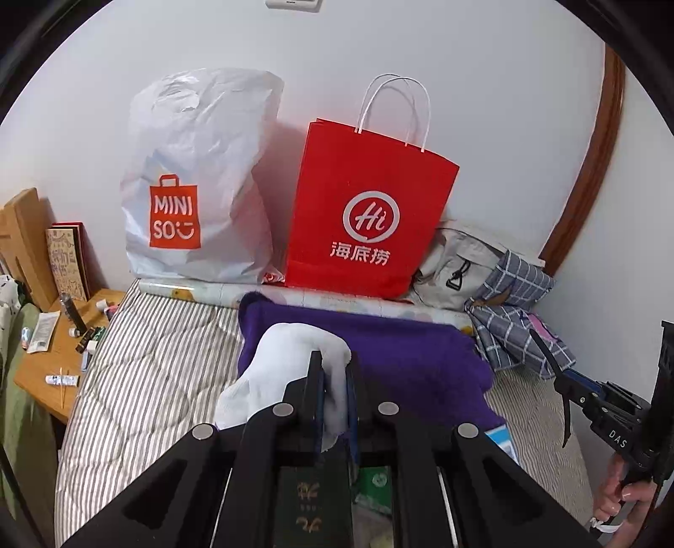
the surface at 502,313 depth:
44.5 centimeters
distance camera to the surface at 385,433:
6.9 centimeters
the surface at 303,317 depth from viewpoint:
37.0 centimeters
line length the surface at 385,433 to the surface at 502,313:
50.0 centimeters
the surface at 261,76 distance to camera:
22.6 centimeters
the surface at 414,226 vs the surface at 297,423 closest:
the surface at 297,423
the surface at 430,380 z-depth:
36.1 centimeters
